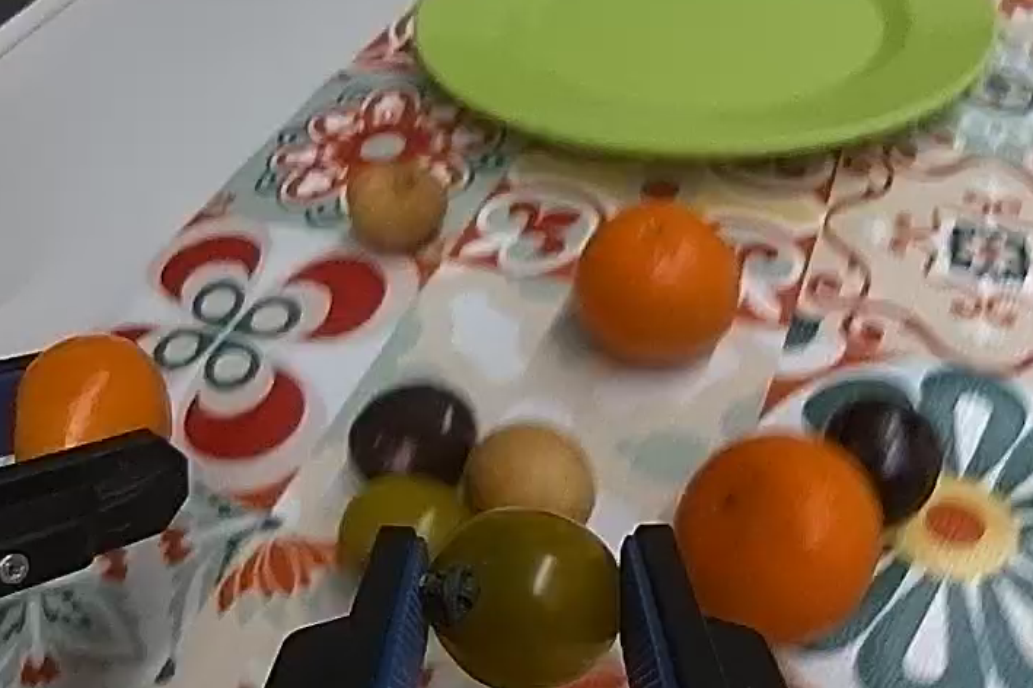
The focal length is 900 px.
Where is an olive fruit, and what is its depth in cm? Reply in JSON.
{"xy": [522, 604], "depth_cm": 10.8}
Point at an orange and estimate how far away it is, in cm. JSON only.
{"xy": [781, 518], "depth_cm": 14.7}
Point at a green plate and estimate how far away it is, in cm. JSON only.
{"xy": [668, 25], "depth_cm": 32.9}
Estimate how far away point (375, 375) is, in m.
0.23
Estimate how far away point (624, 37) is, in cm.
32.6
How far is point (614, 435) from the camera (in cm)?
20.6
